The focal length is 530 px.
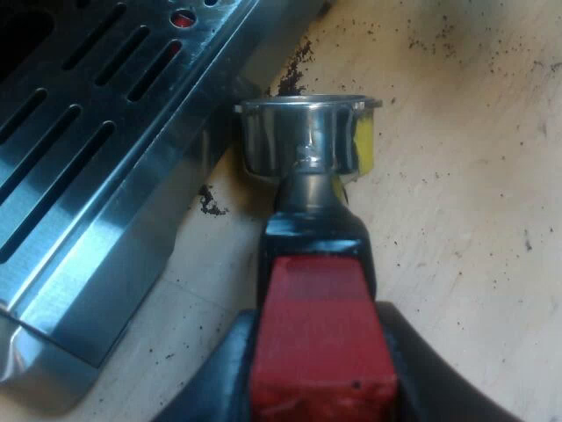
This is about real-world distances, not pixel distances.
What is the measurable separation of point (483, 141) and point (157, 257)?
0.182 meters

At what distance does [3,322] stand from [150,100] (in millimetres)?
98

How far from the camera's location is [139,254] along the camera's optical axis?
0.212 meters

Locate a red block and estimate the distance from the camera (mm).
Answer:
(318, 338), 95 mm

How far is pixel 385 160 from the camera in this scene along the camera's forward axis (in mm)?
280

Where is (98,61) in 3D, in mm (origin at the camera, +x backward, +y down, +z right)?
(-221, -67, -78)

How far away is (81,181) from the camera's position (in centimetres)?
19.7

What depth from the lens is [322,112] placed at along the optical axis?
0.203 m

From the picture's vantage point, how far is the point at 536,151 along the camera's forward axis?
290mm

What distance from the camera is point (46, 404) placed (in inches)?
8.13

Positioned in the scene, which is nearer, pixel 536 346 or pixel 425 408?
pixel 425 408

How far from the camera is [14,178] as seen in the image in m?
0.197

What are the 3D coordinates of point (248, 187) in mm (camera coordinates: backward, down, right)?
(-267, -18, -20)

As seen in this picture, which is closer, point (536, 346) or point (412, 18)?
point (536, 346)

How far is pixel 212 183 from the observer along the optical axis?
0.266m

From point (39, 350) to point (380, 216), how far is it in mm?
162

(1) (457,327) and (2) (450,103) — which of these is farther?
(2) (450,103)

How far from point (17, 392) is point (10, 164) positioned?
0.082 metres

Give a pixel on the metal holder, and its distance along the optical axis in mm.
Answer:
(305, 133), 203 mm
